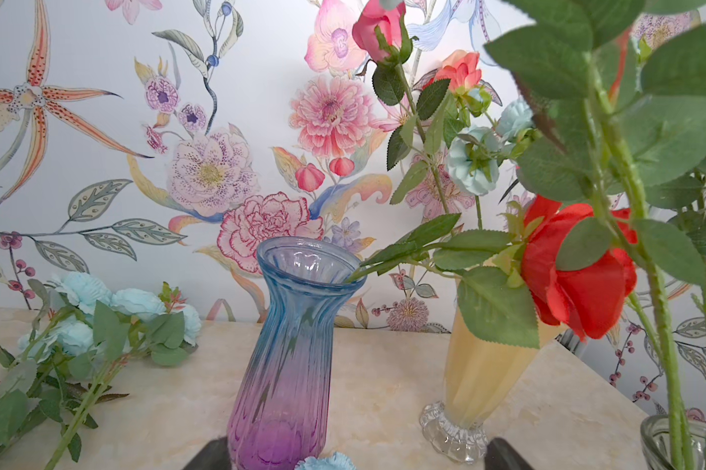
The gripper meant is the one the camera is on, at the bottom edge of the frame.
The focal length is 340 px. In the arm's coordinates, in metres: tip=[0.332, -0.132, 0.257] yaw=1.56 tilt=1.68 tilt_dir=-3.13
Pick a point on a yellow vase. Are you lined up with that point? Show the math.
Yellow vase: at (485, 369)
Spot straight below the gripper: below the picture
Error right in the picture ≈ 0.174 m
Error up in the picture ≈ 0.245 m
Picture right, in the arm's axes = (cos(yaw), sin(yaw)) = (cos(1.56), sin(1.56)) = (0.011, 1.000)
Picture up, in the arm's axes = (-sin(yaw), cos(yaw)) = (-1.000, 0.011)
Move = error right × picture right + error up × picture up = 0.174 × (0.011, 1.000) + 0.245 × (-1.000, 0.011) = (-0.243, 0.177) m
Target = tip + move = (0.332, -0.132) + (-0.243, 0.177) = (0.089, 0.045) m
Distance to move = √((-0.243)² + 0.177²) = 0.301 m
Lined up (within 0.02 m)? 0.301 ≥ 0.02, so no
